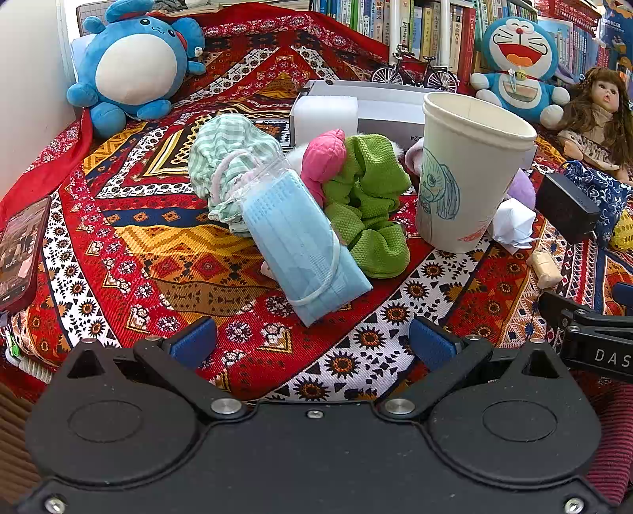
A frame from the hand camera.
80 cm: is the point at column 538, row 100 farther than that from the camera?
No.

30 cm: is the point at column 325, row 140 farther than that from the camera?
No.

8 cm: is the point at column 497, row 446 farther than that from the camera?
No.

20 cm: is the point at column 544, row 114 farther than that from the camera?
Yes.

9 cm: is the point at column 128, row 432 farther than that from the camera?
No.

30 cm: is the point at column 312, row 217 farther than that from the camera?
No.

